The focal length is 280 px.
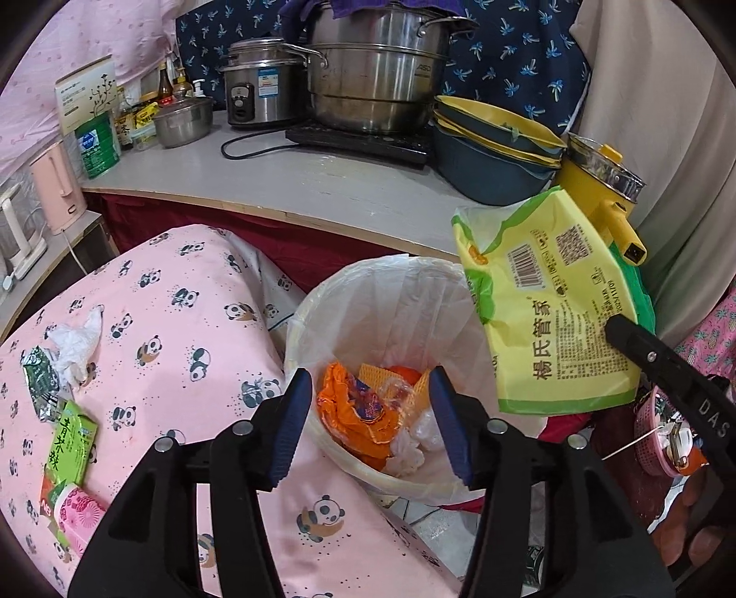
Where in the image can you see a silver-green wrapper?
(42, 387)

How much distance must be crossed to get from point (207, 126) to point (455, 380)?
2.769 feet

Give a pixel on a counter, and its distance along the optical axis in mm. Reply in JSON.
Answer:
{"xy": [322, 184], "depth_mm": 399}

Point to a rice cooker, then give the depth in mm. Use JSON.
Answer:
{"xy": [258, 92], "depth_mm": 505}

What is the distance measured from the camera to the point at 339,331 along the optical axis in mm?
335

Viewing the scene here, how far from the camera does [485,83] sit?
558mm

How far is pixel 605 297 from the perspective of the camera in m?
0.124

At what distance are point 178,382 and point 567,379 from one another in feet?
0.987

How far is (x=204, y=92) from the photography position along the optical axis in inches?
29.10

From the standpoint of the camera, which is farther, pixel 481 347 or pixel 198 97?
pixel 198 97

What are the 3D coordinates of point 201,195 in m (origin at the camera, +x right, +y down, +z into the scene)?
(-0.263, -0.162, 0.368)

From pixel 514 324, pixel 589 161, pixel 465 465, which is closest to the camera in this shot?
pixel 465 465

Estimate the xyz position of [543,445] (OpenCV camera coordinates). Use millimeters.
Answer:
(53, 45, 66)

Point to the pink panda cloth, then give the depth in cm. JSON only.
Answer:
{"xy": [175, 322], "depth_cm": 24.7}

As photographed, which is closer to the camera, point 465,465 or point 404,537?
point 465,465

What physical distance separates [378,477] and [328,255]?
1.357ft

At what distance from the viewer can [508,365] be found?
0.475 feet

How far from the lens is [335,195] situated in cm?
37.7

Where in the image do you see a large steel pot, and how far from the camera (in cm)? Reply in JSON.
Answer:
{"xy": [373, 88], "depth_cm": 38.6}

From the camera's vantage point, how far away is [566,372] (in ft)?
0.427

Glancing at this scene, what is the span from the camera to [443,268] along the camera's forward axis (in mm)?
317

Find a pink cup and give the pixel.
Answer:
(78, 511)

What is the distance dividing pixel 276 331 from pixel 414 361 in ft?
0.893
